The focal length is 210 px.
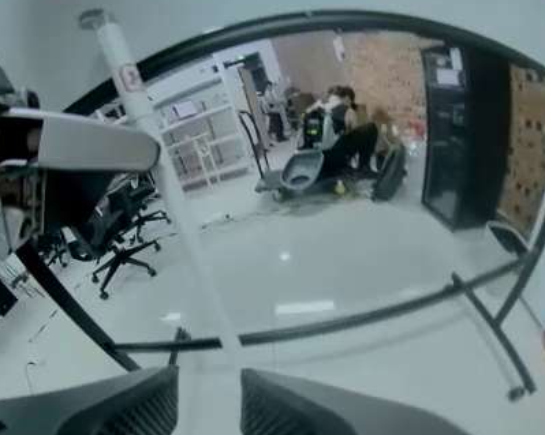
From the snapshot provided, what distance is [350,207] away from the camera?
1553 millimetres

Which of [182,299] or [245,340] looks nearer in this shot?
[245,340]

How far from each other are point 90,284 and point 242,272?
1509mm

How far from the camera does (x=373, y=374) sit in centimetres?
54.5

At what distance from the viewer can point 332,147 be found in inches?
70.16

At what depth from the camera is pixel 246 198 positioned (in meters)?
2.147

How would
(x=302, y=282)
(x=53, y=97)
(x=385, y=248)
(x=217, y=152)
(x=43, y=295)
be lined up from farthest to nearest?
1. (x=217, y=152)
2. (x=43, y=295)
3. (x=385, y=248)
4. (x=302, y=282)
5. (x=53, y=97)

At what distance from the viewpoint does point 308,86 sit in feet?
12.822

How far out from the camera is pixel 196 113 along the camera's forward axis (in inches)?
111.22

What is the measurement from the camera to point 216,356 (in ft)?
2.171

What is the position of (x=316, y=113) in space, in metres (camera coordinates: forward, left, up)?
(1.718, -0.381, 0.848)

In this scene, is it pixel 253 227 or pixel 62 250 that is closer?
pixel 253 227

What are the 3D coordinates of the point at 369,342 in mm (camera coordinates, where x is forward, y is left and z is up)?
(648, -368, -417)

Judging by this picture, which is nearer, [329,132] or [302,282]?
[302,282]

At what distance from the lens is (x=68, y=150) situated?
3.46 inches

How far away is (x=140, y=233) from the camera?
1.962 metres

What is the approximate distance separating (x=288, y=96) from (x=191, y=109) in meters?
2.373

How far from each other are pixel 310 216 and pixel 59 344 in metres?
2.032

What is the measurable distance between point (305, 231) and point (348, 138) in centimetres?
95.5

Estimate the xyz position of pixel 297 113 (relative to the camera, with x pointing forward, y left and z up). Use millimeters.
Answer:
(4449, -587, 2202)

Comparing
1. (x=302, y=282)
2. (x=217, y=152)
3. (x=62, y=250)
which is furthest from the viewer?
(x=217, y=152)

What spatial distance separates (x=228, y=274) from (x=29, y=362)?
1.585 metres

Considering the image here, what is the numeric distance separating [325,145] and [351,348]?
1513mm
